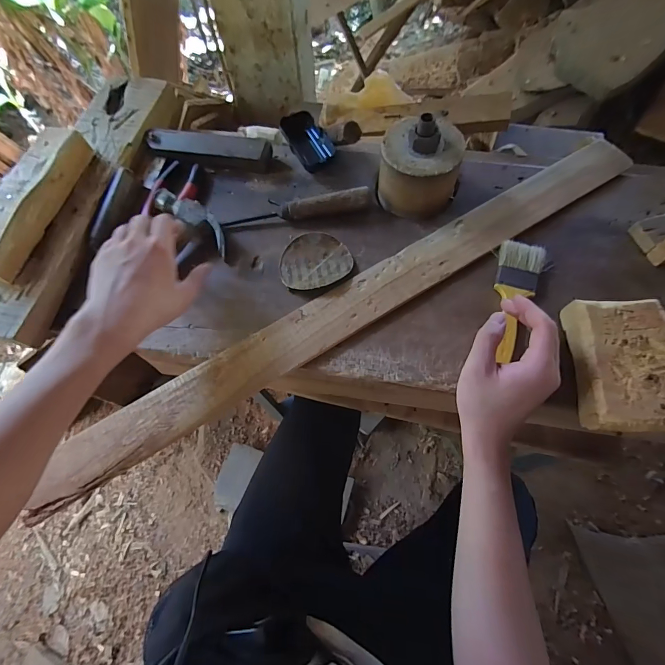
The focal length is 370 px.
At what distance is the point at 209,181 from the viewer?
1.753ft

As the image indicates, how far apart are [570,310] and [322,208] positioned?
0.316 meters

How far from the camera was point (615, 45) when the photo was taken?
4.231 feet

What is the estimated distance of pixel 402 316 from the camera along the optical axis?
1.424 feet

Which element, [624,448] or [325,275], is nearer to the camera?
[325,275]

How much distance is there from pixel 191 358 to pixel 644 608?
120.1cm

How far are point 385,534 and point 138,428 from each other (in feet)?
2.743

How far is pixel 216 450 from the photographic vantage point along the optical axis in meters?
1.113

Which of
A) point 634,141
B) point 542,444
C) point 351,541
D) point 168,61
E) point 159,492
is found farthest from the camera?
point 634,141

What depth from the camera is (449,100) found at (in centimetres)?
61.7

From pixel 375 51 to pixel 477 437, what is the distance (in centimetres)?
237.3

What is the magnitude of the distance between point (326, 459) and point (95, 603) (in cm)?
88.9

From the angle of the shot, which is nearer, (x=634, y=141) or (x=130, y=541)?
(x=130, y=541)

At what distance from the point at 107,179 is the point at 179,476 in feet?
2.932

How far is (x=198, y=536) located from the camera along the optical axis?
103.6 cm

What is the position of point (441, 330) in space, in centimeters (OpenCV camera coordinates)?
(12.7, -0.2, 42.4)

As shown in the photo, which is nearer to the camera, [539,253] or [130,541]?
[539,253]

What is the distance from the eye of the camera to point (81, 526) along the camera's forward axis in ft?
3.616

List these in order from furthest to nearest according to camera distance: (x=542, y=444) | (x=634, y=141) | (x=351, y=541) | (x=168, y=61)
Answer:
(x=634, y=141) → (x=351, y=541) → (x=168, y=61) → (x=542, y=444)

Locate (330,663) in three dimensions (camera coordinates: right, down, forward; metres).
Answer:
(-0.002, 0.353, 0.390)

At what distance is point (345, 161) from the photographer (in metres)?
0.520

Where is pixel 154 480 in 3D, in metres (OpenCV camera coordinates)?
(-0.541, 0.450, 1.107)

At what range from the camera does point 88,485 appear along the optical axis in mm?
372
